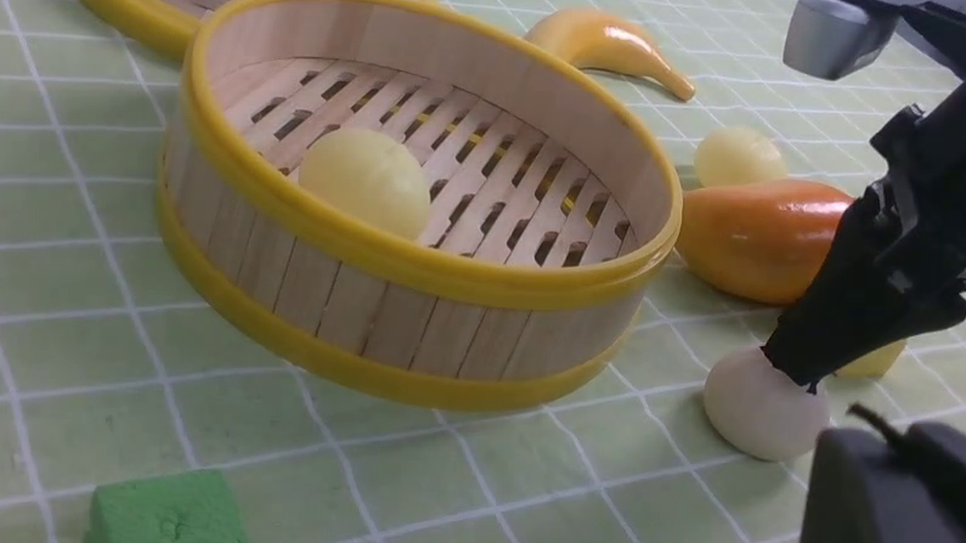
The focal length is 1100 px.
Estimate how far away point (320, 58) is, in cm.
53.7
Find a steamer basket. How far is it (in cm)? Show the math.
Pixel: (475, 318)
Edges: (175, 115), (643, 289)
Span in the image = √((643 - 175)² + (289 - 115)²) = 499 px
True span ≈ 19.1 cm
Depth = focal length × true span / span in the image = 1100 × 19.1 / 499 = 42.1 cm
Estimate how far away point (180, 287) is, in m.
0.42
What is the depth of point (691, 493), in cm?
42.2
